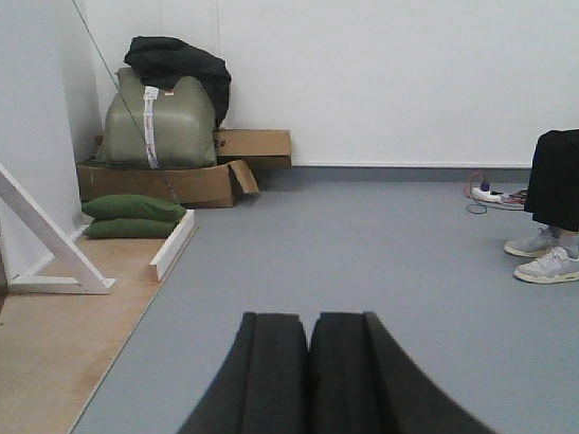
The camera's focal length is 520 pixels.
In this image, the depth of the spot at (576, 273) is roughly 209.2 cm.
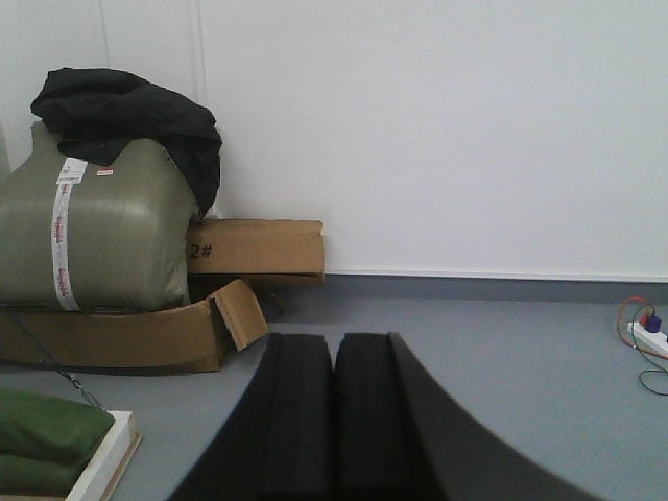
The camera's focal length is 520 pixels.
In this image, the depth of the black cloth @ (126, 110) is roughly 161.0 cm.
